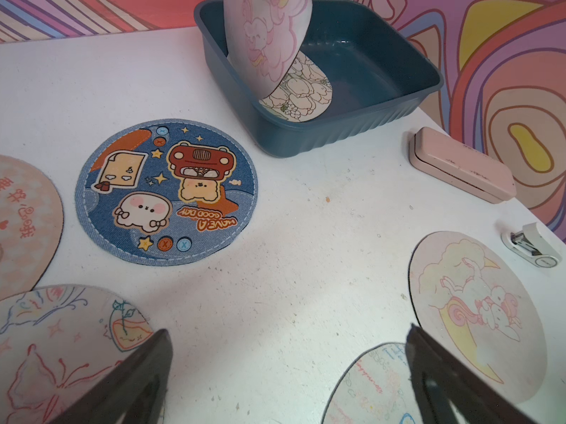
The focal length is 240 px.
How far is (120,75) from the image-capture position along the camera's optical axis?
32.5cm

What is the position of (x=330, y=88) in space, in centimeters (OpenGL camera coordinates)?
(8.4, 20.0, -40.8)

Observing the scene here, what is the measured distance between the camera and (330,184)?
1.049 ft

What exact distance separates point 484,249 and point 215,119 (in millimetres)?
407

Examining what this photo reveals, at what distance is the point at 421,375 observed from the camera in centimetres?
8.5

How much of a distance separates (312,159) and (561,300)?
381 mm

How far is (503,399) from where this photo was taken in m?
0.061

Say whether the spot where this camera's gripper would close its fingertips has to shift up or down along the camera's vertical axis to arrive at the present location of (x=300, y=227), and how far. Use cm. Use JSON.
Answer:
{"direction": "up", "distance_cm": 3.3}

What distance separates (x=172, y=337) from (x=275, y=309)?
90 mm

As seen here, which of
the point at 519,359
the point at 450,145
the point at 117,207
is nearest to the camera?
the point at 117,207

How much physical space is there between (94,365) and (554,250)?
523mm

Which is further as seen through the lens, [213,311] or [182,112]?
[182,112]

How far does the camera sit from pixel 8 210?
0.215 m

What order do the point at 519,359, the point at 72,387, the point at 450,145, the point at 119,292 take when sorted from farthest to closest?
1. the point at 450,145
2. the point at 519,359
3. the point at 119,292
4. the point at 72,387

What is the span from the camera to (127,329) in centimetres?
19.6

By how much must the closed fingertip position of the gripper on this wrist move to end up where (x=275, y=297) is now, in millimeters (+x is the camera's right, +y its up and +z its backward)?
(-9, -29, -139)

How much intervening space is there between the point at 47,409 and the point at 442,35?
0.699m

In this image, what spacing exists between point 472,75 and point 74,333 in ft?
2.144

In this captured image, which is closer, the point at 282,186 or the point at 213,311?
the point at 213,311

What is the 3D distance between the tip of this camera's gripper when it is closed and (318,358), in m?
0.148

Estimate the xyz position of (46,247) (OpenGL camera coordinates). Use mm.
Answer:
(-206, -29, -210)

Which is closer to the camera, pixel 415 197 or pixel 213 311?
pixel 213 311

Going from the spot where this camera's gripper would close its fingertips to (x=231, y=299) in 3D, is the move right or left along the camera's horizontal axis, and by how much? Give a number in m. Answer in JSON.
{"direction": "left", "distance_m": 0.049}

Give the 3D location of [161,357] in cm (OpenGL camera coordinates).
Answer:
(-4.6, -5.1, -9.1)

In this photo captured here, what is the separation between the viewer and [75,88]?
11.68 inches

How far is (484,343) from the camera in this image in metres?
0.260

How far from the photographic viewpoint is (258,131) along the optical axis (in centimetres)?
28.8
